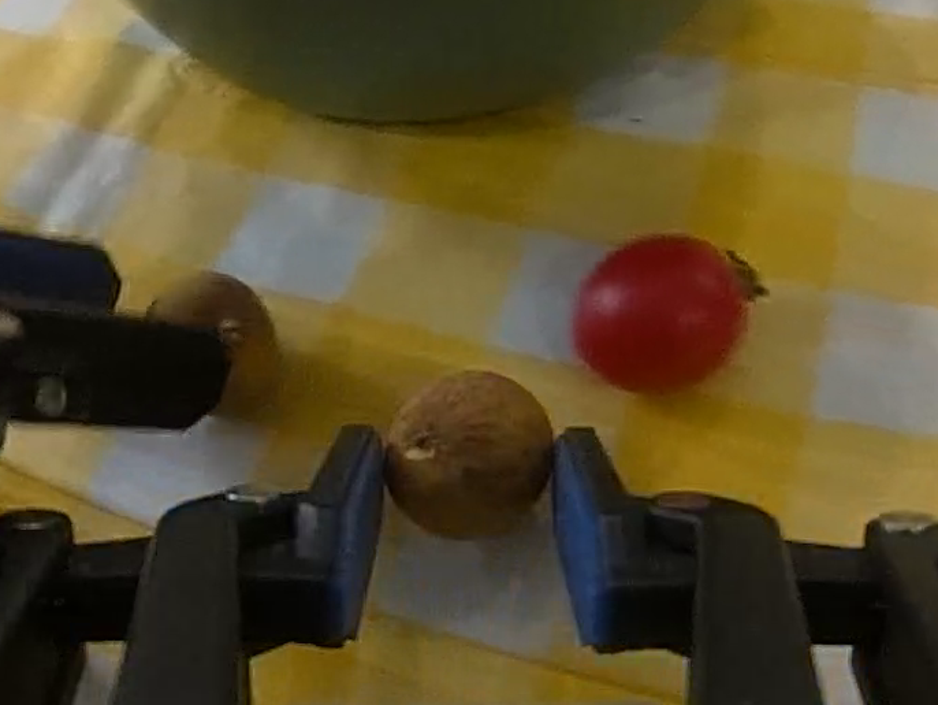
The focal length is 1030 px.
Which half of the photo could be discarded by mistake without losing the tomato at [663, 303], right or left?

left

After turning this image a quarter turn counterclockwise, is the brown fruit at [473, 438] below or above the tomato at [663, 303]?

below

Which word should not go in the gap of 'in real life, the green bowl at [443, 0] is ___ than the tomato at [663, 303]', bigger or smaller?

smaller

